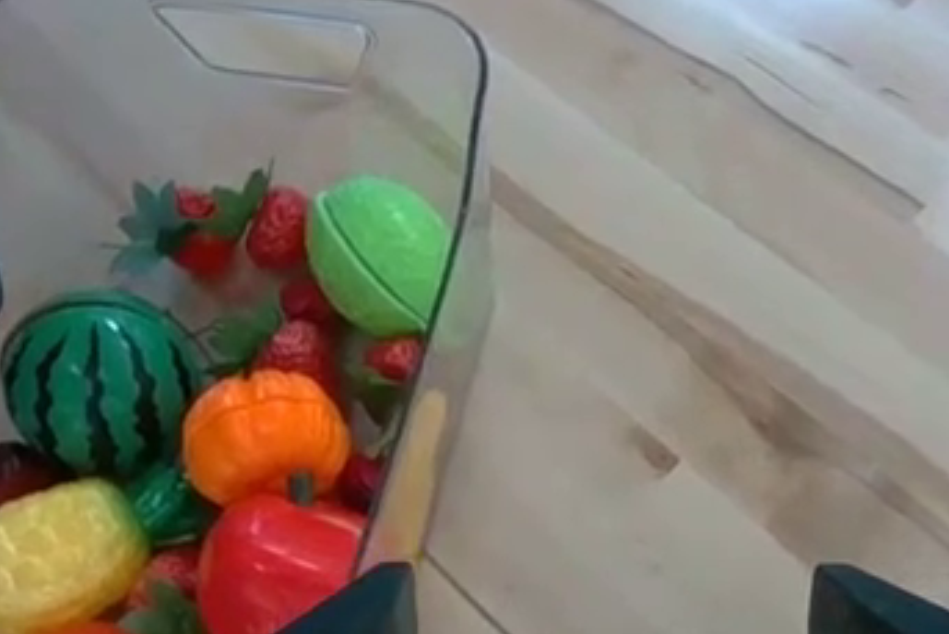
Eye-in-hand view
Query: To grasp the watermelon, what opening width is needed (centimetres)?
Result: Roughly 6 centimetres.
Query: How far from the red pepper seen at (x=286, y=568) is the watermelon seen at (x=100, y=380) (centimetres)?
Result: Just about 9 centimetres.
